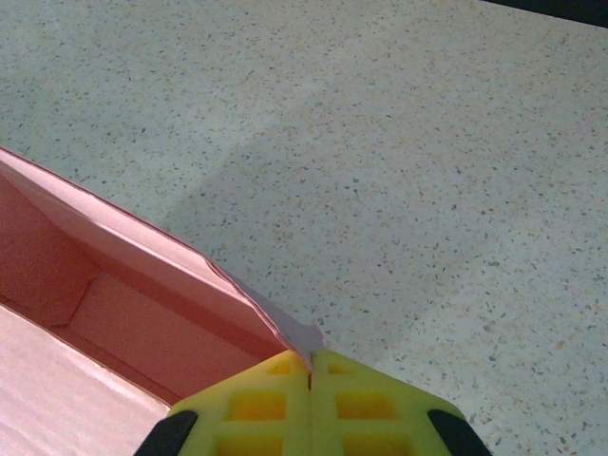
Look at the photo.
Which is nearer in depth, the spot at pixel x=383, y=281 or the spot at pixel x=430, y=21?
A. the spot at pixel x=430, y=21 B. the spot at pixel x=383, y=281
B

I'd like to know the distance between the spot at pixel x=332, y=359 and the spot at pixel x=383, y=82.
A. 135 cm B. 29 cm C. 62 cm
B

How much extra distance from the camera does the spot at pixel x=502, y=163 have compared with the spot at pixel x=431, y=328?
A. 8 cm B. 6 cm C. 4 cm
B

